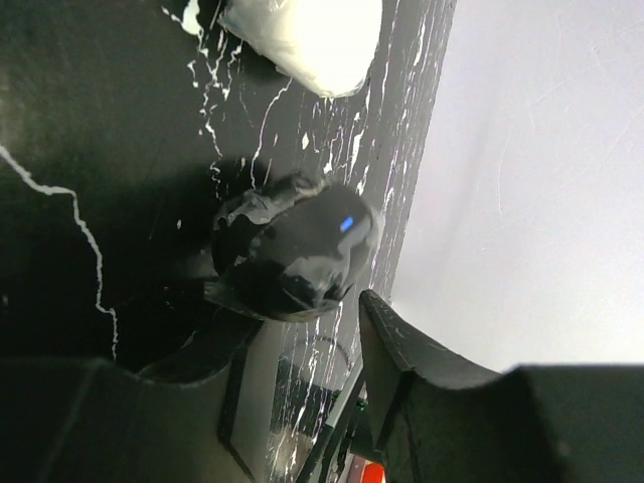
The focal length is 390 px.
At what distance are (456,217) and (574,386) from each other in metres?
0.698

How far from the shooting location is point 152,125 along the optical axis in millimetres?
76

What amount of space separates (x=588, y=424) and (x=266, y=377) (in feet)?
0.302

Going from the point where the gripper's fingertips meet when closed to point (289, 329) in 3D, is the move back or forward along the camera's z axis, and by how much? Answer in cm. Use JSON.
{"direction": "forward", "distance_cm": 4.2}

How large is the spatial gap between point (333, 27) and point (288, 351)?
0.492 feet

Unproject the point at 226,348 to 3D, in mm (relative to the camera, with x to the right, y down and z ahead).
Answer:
(-21, 23, 86)

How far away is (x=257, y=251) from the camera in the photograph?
0.091m

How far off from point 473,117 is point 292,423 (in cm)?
57.8

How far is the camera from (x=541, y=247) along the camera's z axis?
664 mm

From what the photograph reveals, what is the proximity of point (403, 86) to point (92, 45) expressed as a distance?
29.7cm

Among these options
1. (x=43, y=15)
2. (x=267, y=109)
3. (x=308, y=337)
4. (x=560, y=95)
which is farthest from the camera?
(x=560, y=95)

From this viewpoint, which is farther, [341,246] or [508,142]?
[508,142]

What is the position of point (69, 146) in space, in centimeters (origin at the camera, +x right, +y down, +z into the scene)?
(-4.0, -1.6, 6.1)

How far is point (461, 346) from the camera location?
760 mm

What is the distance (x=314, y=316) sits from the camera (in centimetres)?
10.3

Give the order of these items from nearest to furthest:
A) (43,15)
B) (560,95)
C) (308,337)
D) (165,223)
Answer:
1. (43,15)
2. (165,223)
3. (308,337)
4. (560,95)

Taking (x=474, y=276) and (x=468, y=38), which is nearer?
(x=468, y=38)

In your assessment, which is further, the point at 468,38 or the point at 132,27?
the point at 468,38

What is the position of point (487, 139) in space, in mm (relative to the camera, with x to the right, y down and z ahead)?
(272, -175, 647)

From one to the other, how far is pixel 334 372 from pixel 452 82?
521mm

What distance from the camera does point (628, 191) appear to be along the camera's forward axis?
1.986 ft

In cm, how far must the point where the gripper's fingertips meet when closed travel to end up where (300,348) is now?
8.2

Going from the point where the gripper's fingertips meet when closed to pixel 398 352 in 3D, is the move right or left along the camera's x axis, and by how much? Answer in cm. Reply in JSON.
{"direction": "right", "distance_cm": 1.8}

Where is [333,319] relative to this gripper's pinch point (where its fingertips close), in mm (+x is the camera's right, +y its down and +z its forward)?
(9, 35, 137)

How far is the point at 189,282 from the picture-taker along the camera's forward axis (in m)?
0.102

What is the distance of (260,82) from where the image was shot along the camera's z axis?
11.0 centimetres

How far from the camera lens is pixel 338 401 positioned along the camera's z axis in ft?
1.435
